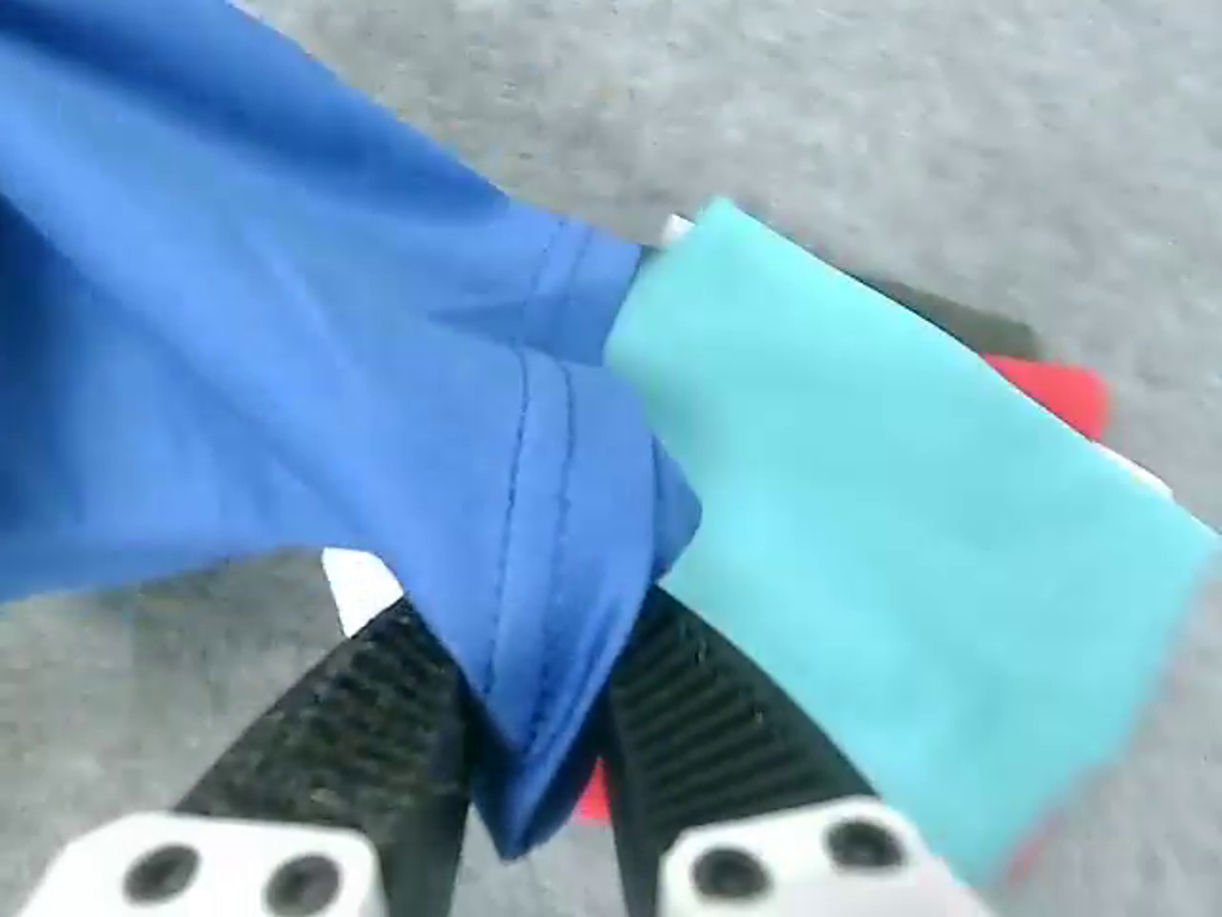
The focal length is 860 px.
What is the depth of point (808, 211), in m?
0.304
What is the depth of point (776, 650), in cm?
22.2
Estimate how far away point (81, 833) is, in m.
0.258
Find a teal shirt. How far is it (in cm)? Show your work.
Location: (898, 574)
Endpoints: (641, 275), (1124, 738)
Size in the image = sqrt((1124 - 641)^2 + (738 - 275)^2) = 669 px
Real size ≈ 17.4 cm
Distance = focal length * real size / size in the image = 860 * 17.4 / 669 = 22.4 cm
